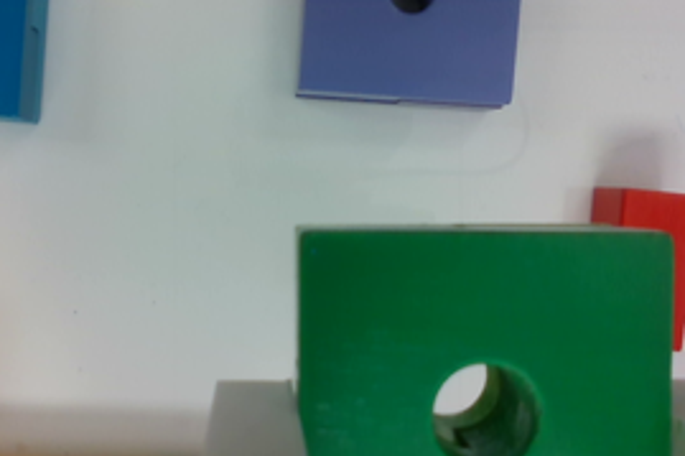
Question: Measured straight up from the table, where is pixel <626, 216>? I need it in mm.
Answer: 25 mm

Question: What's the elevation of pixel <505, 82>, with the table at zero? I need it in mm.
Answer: 27 mm

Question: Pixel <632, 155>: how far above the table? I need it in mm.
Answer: 0 mm

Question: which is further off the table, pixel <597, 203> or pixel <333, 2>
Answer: pixel <333, 2>

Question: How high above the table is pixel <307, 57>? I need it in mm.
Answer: 28 mm

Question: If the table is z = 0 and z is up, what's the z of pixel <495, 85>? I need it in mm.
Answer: 27 mm

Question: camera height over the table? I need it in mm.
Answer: 312 mm

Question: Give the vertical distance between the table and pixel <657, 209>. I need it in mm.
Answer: 25 mm

